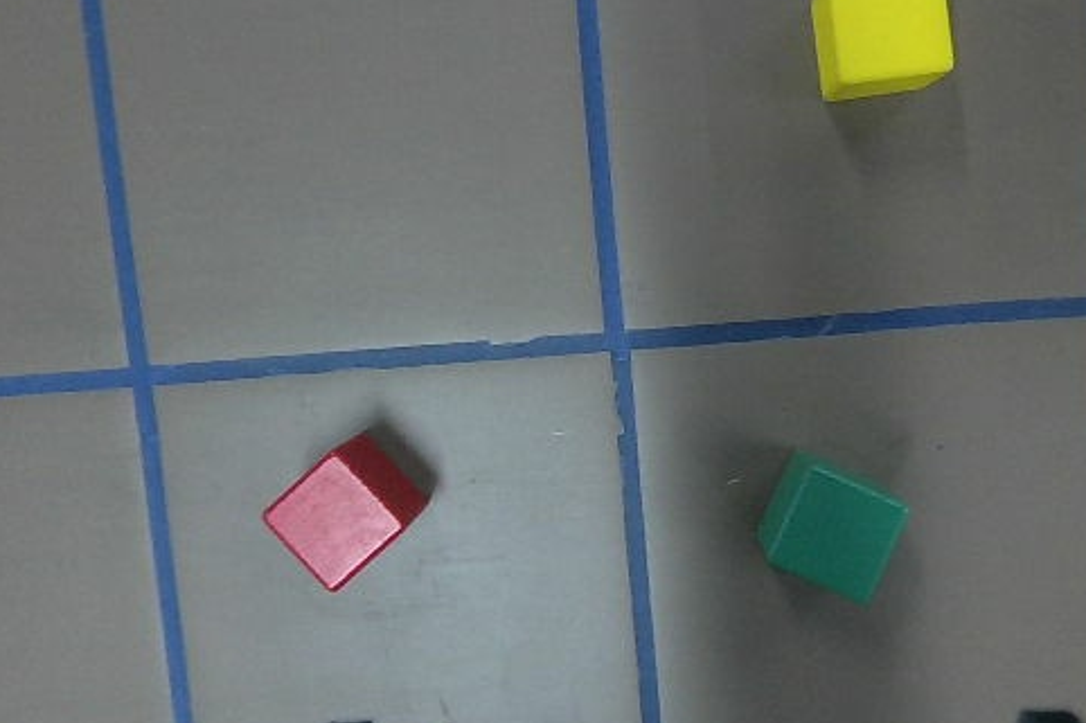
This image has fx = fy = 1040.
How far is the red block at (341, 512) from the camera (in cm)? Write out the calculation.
True span ≈ 6.2 cm
Opposite edges: (297, 554), (395, 464)
Span in the image = √((395 - 297)² + (554 - 464)²) = 133 px
Distance = focal length × true span / span in the image = 1040 × 6.2 / 133 = 48.5 cm
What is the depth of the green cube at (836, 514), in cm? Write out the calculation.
True span ≈ 5.0 cm
Opposite edges: (808, 579), (853, 478)
Span in the image = √((853 - 808)² + (579 - 478)²) = 111 px
Distance = focal length × true span / span in the image = 1040 × 5.0 / 111 = 46.8 cm
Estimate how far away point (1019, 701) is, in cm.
52.5
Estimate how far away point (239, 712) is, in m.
0.536
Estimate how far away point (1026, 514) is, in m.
0.516
